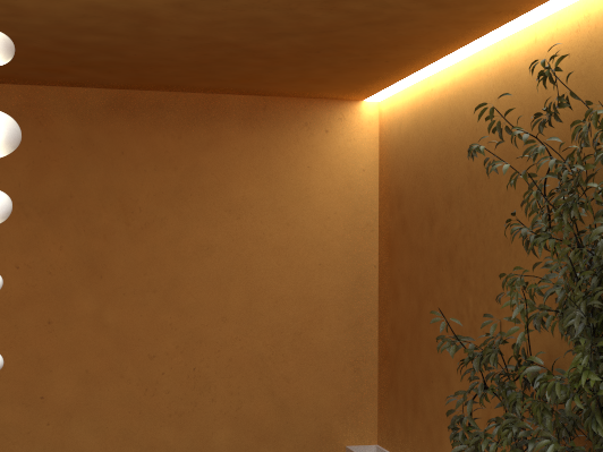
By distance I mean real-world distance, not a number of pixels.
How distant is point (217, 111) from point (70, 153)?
1.08 metres

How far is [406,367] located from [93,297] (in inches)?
88.6

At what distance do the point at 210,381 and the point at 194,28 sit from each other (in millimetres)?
2913

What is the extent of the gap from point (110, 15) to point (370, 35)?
138cm

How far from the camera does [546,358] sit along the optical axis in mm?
4914

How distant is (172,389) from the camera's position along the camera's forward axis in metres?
7.21

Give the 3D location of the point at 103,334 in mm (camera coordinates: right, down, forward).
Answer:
(-1397, 770, 7108)

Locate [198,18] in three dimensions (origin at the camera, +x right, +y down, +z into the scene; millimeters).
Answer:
(-516, -1043, 5099)

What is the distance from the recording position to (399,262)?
7113 millimetres

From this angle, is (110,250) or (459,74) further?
(110,250)

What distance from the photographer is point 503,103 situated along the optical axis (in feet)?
17.9

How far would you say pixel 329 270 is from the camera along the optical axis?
751 centimetres

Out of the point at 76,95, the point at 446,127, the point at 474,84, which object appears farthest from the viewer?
the point at 76,95

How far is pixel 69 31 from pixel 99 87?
1.75 meters

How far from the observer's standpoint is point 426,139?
6.62 m

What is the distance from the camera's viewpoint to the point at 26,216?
23.0ft

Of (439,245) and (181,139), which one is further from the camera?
(181,139)

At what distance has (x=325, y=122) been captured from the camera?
24.7ft

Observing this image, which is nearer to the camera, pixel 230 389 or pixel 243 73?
pixel 243 73

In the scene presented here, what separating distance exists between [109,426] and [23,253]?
1.36 m

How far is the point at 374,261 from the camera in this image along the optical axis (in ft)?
24.9

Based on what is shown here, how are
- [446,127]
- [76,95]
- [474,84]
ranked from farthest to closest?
1. [76,95]
2. [446,127]
3. [474,84]

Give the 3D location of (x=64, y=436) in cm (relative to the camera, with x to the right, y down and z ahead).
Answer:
(-166, 148, 702)
